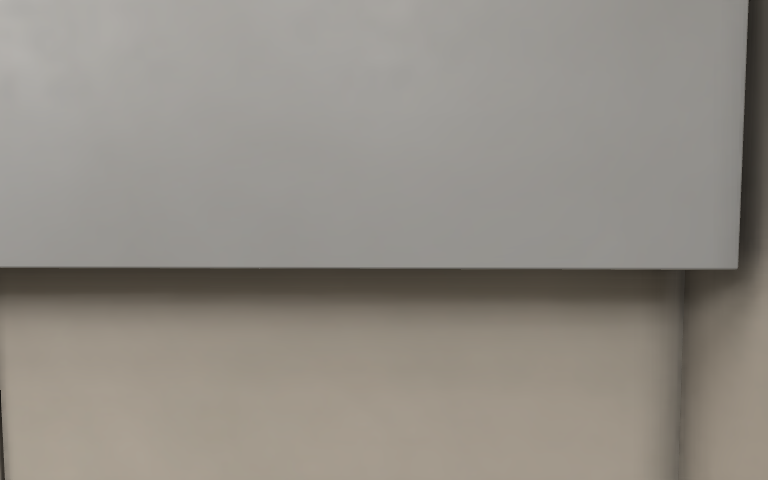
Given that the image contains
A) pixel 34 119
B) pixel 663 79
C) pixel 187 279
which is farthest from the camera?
pixel 187 279

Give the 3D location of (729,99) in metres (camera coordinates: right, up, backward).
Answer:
(0.236, 0.096, -0.275)

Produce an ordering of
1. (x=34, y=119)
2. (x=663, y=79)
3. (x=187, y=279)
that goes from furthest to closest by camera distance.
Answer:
1. (x=187, y=279)
2. (x=34, y=119)
3. (x=663, y=79)

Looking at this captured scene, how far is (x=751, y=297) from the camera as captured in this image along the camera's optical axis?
29.4 cm

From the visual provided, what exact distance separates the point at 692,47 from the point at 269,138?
0.982ft

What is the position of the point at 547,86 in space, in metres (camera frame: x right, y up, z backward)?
(0.114, 0.107, -0.281)

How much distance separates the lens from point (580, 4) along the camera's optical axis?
277 millimetres

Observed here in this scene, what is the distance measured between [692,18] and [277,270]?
14.77 inches

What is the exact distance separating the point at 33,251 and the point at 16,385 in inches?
7.67

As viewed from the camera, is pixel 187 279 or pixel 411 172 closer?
pixel 411 172

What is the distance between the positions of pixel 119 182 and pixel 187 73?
95mm

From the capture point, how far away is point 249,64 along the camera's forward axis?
29.0cm

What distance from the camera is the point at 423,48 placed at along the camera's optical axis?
28.4 cm

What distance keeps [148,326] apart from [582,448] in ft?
1.408

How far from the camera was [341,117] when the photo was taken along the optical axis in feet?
0.947

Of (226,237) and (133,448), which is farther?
(133,448)

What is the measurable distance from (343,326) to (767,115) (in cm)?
36.4

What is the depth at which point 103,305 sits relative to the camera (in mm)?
393

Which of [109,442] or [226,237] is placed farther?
[109,442]

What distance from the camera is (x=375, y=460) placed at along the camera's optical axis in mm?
387

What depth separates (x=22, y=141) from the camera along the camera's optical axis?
0.301 metres

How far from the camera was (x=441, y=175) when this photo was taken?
28.7 cm

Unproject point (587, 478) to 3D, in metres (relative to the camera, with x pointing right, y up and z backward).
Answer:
(0.191, -0.224, -0.378)
